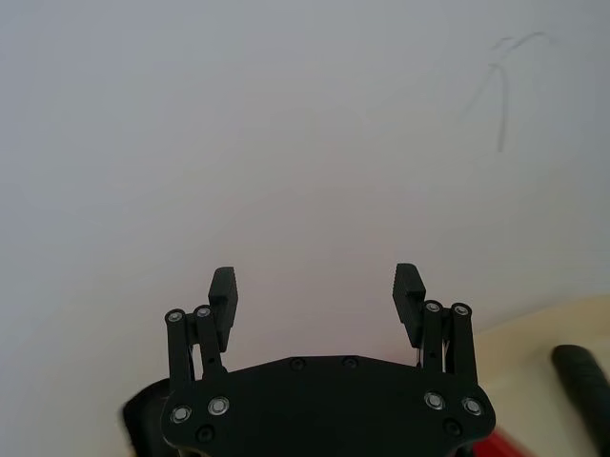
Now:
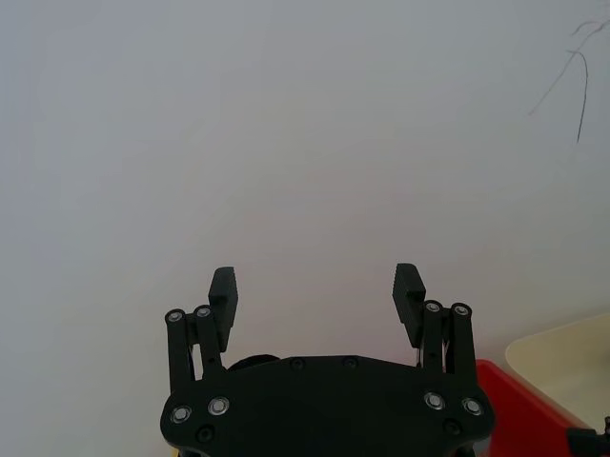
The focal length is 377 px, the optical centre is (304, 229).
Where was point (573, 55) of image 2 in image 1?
[494, 68]
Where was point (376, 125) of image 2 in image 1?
[305, 132]
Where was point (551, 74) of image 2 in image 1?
[475, 85]
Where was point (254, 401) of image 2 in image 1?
on the gripper
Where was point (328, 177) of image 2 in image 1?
[256, 186]
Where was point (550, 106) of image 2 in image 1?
[476, 116]
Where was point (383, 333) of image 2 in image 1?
[320, 345]
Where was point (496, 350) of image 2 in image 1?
hidden
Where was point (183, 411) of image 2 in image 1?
on the gripper
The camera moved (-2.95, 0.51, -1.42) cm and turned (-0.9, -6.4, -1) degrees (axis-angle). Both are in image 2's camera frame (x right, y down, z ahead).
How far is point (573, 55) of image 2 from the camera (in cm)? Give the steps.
Same point in image 1: (494, 68)
Lens distortion: small
Without the rotation = (494, 68) rotated by (0.9, 6.4, 1) degrees = (555, 54)
Parallax in x = 555 - 573 = -18 px
Pixels from centre = 555 - 304 = 251 px
Depth = (focal length × move right - pixels from centre × move ahead) / parallax = (377 × (-2.95) - 251 × (-1.42)) / (-18) = (-1112.15 - (-356.42)) / (-18) = -755.73 / (-18) = 42.0 cm
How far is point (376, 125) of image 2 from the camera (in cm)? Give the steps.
Same point in image 1: (305, 132)
Lens distortion: small
Without the rotation = (305, 132) rotated by (0.9, 6.4, 1) degrees = (349, 125)
Parallax in x = 349 - 376 = -27 px
Pixels from centre = 349 - 304 = 45 px
Depth = (focal length × move right - pixels from centre × move ahead) / parallax = (377 × (-2.95) - 45 × (-1.42)) / (-27) = (-1112.15 - (-63.9)) / (-27) = -1048.25 / (-27) = 38.8 cm
